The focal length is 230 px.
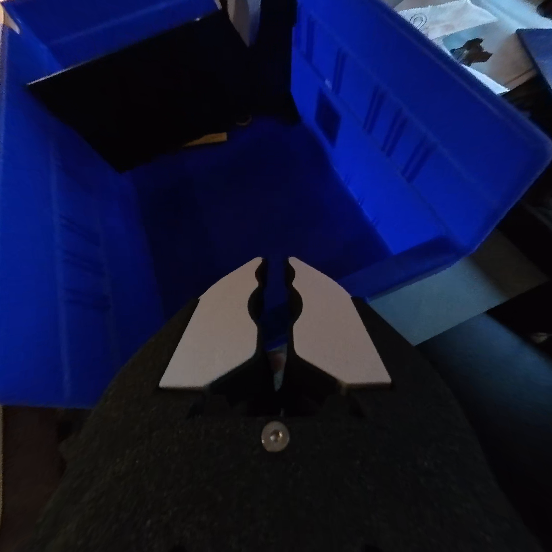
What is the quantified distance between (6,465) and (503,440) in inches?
14.29

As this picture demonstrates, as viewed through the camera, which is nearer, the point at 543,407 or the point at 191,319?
the point at 191,319

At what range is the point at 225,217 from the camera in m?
0.208

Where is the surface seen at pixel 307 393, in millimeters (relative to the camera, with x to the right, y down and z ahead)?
(10, 37, 73)

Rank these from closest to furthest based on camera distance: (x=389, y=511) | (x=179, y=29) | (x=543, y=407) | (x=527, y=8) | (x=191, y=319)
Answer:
1. (x=389, y=511)
2. (x=191, y=319)
3. (x=179, y=29)
4. (x=543, y=407)
5. (x=527, y=8)

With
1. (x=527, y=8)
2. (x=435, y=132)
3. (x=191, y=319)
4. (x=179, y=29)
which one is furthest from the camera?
(x=527, y=8)

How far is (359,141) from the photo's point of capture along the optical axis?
0.169m

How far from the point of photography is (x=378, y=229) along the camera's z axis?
18.4 centimetres

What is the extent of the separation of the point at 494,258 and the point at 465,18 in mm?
228

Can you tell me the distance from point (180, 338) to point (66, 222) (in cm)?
11.7

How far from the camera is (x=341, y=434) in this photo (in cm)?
5.0

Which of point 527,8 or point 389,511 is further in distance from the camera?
point 527,8

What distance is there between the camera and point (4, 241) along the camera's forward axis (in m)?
0.097

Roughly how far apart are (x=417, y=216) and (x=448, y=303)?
6.8cm

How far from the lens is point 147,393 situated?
0.204ft

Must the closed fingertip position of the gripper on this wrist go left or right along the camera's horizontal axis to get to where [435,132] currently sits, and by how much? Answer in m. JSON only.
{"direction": "right", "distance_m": 0.079}

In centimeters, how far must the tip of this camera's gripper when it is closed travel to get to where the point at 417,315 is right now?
10.8

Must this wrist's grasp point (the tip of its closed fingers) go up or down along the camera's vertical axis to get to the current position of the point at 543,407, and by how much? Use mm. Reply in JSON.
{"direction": "down", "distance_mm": 126}

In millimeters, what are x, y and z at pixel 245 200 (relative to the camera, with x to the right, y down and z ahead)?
(-28, -69, 212)

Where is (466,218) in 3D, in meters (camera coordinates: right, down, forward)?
(0.095, -0.029, 0.116)

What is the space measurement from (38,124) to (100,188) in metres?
0.046

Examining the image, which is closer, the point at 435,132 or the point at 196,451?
the point at 196,451

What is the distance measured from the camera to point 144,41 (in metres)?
0.152

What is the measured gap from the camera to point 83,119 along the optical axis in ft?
0.568

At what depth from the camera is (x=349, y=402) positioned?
0.199ft

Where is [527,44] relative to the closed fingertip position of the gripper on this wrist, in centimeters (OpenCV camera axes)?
(22.7, -19.9, 6.5)

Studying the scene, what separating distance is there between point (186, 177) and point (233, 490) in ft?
0.799
